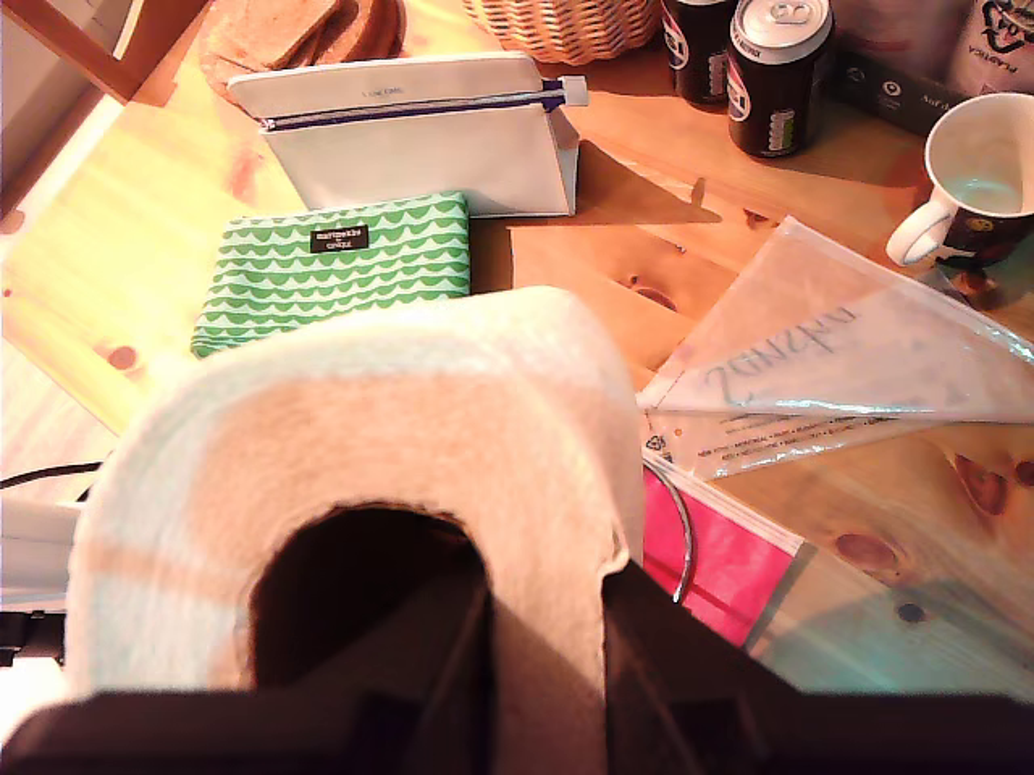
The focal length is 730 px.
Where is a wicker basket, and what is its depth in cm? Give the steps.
Position in the image: (558, 31)
Edge pixels: (493, 32), (653, 32)
Span in the image = 653 - 493 = 160 px
Actual span ≈ 12.6 cm
Depth = focal length · actual span / span in the image = 730 · 12.6 / 160 = 57.5 cm
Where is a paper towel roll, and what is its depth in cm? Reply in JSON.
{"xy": [482, 410], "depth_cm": 10.3}
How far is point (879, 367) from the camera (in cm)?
47.7
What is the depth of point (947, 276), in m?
0.484
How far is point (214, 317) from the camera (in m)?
0.585
